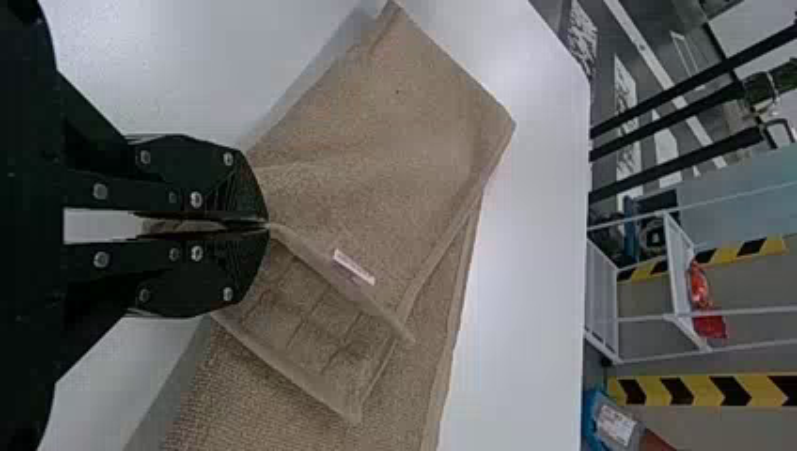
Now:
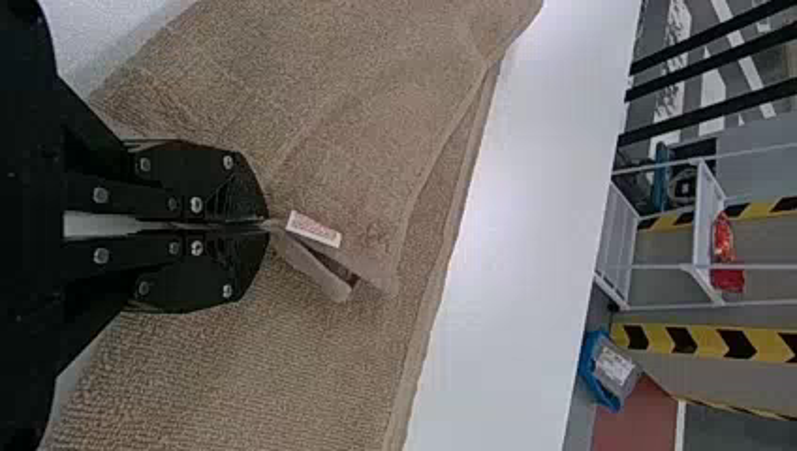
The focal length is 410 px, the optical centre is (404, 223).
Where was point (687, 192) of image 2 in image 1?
[657, 242]
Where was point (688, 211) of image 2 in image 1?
[662, 260]
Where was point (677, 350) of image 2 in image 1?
[675, 402]
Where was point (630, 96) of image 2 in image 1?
[593, 157]
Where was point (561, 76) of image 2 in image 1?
[531, 166]
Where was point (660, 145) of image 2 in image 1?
[627, 199]
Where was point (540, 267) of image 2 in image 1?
[534, 347]
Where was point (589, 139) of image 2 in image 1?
[563, 220]
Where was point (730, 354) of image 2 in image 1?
[726, 402]
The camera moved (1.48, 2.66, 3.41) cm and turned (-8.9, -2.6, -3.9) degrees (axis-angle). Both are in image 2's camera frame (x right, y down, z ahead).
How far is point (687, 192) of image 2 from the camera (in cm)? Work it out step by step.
In image 1: (657, 242)
Lens distortion: small
Without the rotation = (657, 242) rotated by (8.9, 2.6, 3.9) degrees = (684, 196)
Disparity in y = 196 - 192 = 4 px, too small to triangulate
Depth ~ 215.4 cm
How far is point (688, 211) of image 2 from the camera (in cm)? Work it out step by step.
In image 1: (662, 260)
Lens distortion: small
Without the rotation = (662, 260) rotated by (8.9, 2.6, 3.9) degrees = (686, 215)
Disparity in y = 215 - 211 = 4 px, too small to triangulate
Depth ~ 205.4 cm
